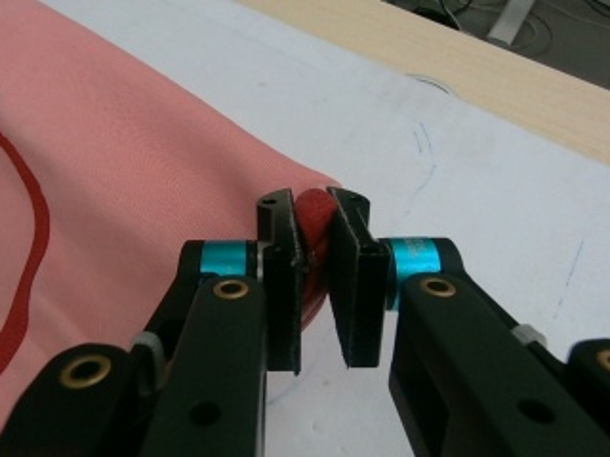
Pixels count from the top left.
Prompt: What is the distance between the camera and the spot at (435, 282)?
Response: 0.075 m

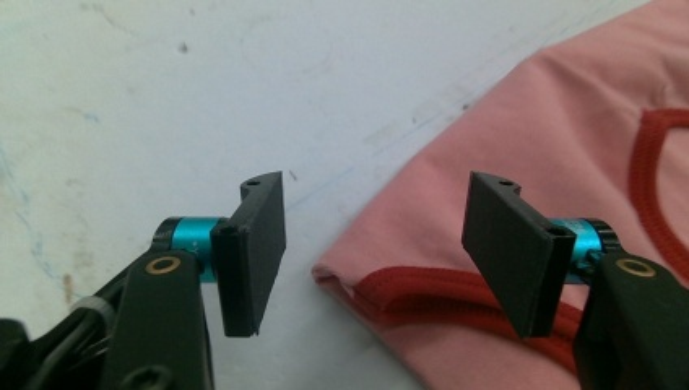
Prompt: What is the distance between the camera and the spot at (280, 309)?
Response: 0.120 m

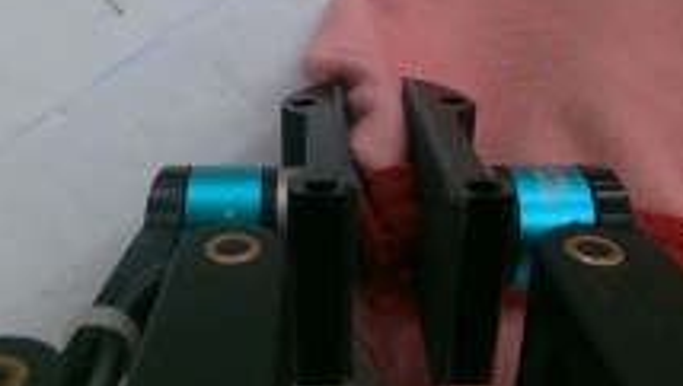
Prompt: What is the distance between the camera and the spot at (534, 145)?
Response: 0.105 m

